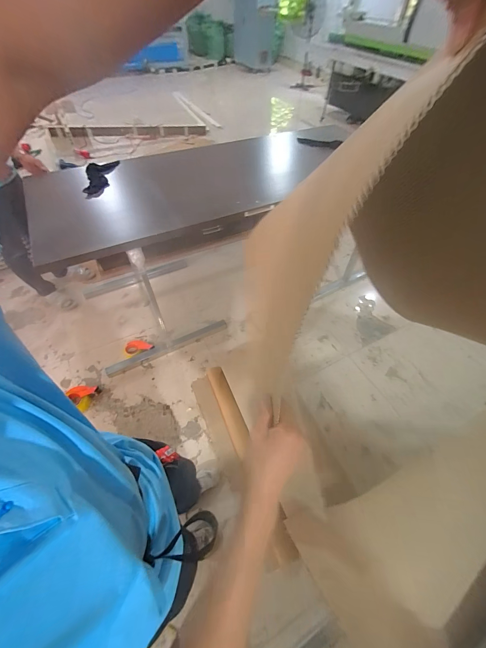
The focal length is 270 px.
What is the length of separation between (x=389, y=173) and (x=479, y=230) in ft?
0.845

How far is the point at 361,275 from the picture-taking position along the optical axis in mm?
2080

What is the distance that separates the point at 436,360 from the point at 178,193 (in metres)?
1.789

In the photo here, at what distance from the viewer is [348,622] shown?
95.7 cm

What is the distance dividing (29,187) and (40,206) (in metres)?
0.095

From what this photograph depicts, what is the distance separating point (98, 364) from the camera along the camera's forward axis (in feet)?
5.437

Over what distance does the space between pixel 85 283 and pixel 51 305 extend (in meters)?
0.296

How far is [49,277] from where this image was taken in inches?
76.42

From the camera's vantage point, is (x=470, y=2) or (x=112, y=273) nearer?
(x=470, y=2)

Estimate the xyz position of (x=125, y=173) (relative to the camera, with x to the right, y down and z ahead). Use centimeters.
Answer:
(-60.5, -77.7, 139.0)

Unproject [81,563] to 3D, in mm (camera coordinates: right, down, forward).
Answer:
(-130, 192, 215)

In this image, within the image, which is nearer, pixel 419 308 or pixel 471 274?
pixel 471 274

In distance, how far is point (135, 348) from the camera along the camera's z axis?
1657 millimetres

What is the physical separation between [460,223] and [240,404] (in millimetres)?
1245

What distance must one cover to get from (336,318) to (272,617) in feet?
5.155

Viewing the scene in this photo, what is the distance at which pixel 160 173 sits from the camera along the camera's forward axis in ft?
4.539

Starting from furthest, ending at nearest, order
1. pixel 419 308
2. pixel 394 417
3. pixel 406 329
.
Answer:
1. pixel 406 329
2. pixel 394 417
3. pixel 419 308

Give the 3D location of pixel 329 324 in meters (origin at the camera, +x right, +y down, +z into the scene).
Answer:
(0.610, 0.007, 1.883)

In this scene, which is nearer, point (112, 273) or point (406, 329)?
point (406, 329)

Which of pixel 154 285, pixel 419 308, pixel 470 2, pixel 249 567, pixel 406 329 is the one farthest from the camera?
pixel 154 285

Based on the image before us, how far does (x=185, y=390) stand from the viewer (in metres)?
1.579

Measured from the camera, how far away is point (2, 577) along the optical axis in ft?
0.550

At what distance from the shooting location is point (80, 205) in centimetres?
146.3
